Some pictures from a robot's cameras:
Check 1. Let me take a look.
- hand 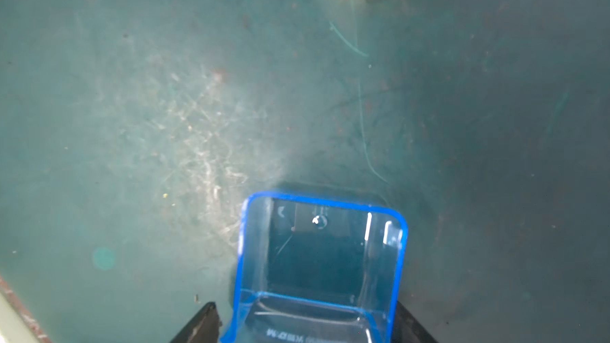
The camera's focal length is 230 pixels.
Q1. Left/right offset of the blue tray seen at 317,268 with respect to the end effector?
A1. 0.008 m right

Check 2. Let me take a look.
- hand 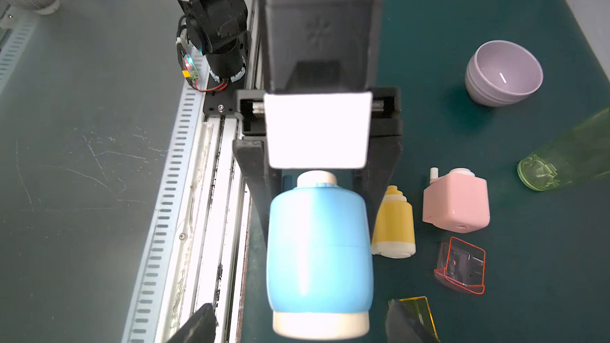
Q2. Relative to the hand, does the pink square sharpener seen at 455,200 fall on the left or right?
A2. right

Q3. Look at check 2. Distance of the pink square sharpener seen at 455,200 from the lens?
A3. 0.308 m

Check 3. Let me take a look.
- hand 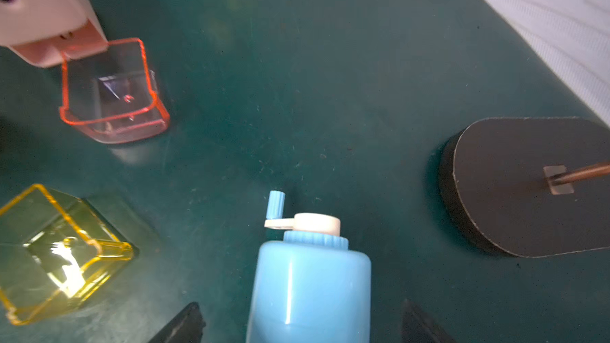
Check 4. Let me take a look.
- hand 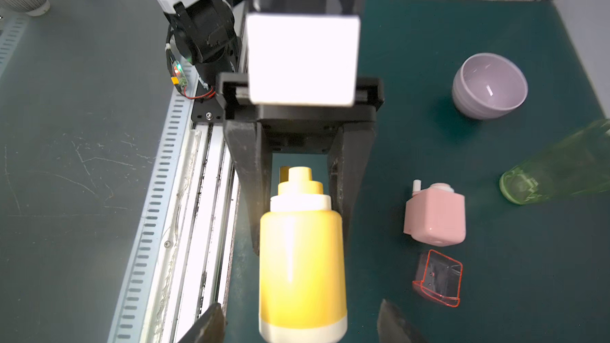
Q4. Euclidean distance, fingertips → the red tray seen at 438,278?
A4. 0.355 m

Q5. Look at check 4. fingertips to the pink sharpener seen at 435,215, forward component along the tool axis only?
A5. 0.205 m

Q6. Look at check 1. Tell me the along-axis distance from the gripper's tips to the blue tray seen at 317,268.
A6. 0.012 m

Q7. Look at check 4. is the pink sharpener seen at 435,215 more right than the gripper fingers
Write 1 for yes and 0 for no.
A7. 1

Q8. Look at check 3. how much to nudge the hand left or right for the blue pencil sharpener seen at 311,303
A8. 0.005 m right

